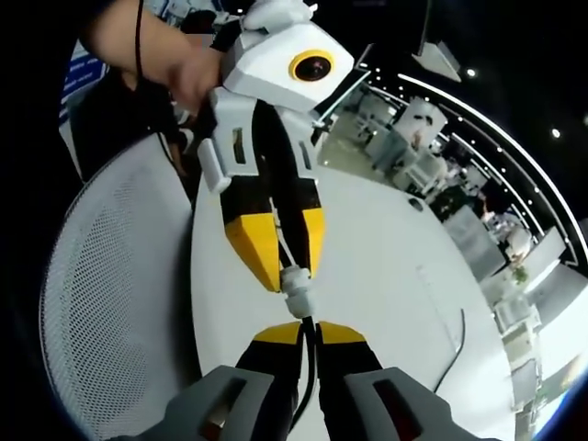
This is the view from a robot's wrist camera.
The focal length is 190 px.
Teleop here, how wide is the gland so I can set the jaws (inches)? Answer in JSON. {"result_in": 0.6}
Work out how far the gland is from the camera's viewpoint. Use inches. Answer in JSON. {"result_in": 4.3}
